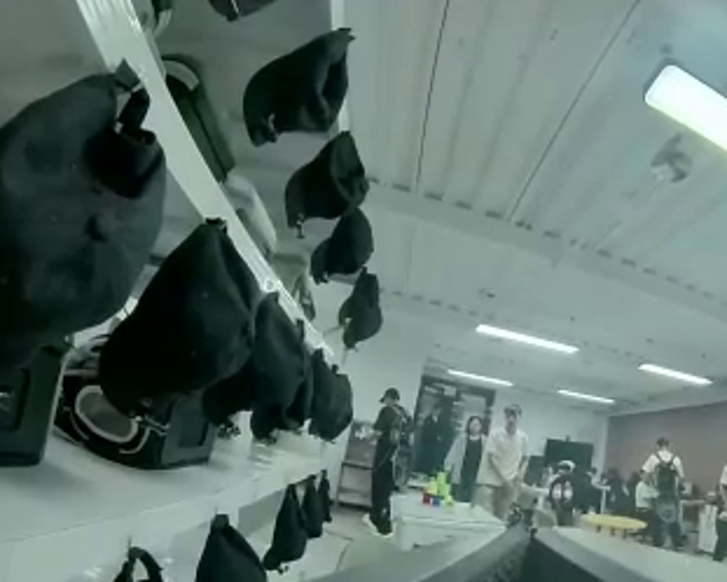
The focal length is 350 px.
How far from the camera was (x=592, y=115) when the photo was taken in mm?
1498

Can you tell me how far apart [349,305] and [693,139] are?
179.7cm

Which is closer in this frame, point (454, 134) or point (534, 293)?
point (454, 134)

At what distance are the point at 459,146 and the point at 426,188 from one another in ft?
1.660

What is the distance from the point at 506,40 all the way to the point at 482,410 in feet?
12.890

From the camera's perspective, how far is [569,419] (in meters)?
3.768

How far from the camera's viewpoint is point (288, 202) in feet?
2.497

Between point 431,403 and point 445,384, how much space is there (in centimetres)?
30.4

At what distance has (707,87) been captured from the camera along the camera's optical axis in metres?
0.798

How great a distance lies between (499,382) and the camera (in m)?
4.125

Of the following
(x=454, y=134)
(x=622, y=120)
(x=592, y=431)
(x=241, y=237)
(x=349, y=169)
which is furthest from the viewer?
(x=592, y=431)

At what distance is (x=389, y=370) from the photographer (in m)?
4.625

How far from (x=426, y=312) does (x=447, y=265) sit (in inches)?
41.27

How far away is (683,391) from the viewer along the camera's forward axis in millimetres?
3159

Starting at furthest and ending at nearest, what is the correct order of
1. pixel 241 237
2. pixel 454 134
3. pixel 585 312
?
pixel 585 312 > pixel 454 134 > pixel 241 237

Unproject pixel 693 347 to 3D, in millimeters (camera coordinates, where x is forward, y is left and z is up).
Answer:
(2924, -3839, -547)

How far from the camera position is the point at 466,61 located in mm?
1600

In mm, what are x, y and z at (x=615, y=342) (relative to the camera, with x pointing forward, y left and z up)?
(3462, -2968, -549)

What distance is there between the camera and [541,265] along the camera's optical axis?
279.3 cm

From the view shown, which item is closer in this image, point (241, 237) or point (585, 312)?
point (241, 237)

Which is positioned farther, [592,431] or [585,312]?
[592,431]

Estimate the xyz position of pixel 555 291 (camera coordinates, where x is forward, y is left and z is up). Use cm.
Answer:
(308.5, -180.6, 5.0)

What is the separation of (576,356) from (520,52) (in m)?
3.618
